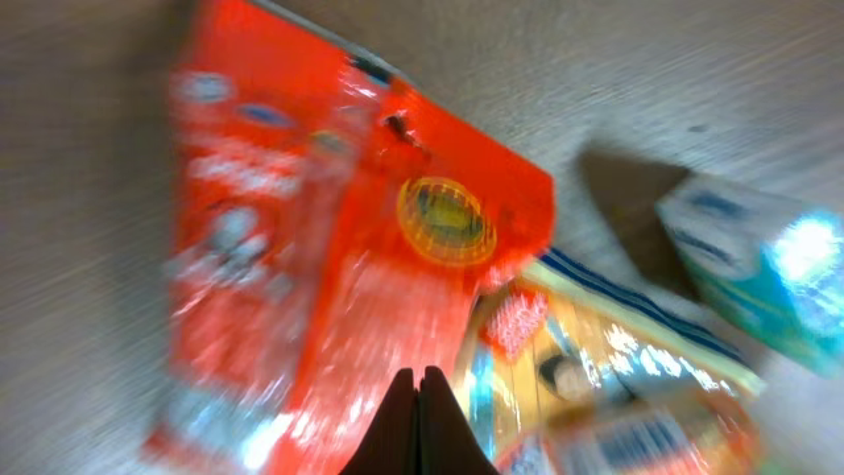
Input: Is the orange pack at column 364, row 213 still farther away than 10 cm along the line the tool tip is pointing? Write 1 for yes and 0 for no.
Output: 0
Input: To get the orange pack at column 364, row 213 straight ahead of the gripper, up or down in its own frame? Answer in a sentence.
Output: For pointing at the orange pack at column 364, row 213, the required vertical shift in gripper coordinates is up.
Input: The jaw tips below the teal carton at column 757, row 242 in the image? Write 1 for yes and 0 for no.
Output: 1.
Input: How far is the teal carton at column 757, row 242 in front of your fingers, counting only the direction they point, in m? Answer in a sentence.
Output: Measured along the approach axis, the fingertips are short of the teal carton at column 757, row 242 by 0.063 m.
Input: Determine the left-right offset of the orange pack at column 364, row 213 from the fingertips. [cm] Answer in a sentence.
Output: Taken left-right from the claw, the orange pack at column 364, row 213 is located 1.6 cm left.
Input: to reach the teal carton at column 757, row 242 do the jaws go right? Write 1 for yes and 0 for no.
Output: 1
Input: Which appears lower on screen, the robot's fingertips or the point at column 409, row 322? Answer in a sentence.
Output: The robot's fingertips are lower in the 2D image.
